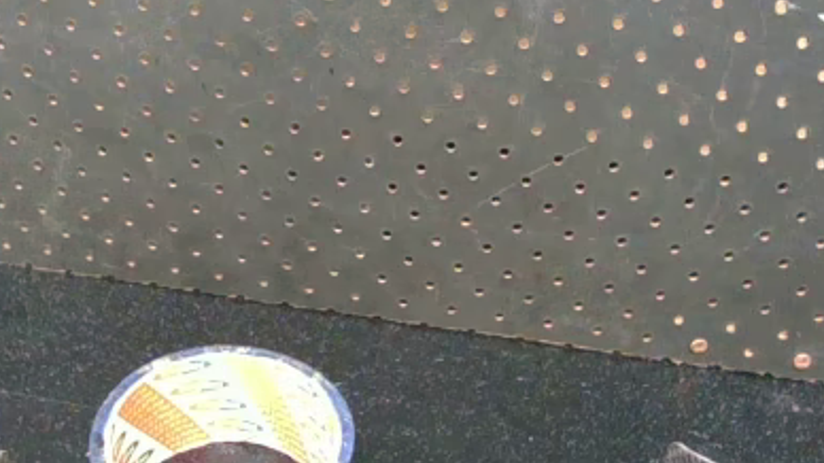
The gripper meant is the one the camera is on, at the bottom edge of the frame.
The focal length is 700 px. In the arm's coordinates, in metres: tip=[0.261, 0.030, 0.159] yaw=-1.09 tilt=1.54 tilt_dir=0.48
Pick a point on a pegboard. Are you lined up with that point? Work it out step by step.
Pegboard: pixel (593, 109)
Going straight down, the gripper lands: below the picture
Gap right in the picture ≈ 0.114 m
Gap up in the picture ≈ 0.238 m
Picture right, in the arm's axes = (cos(yaw), sin(yaw)) = (cos(-1.09), sin(-1.09)) = (0.462, -0.887)
Picture up, in the arm's axes = (-sin(yaw), cos(yaw)) = (0.887, 0.462)
Move = gap right * picture right + gap up * picture up = 0.114 * (0.462, -0.887) + 0.238 * (0.887, 0.462) = (0.264, 0.009) m
Goal = tip + move = (0.261, 0.030) + (0.264, 0.009) = (0.525, 0.039) m
Distance to move = sqrt(0.264^2 + 0.009^2) = 0.264 m
Lined up (within 0.02 m)? 0.264 >= 0.02, so no
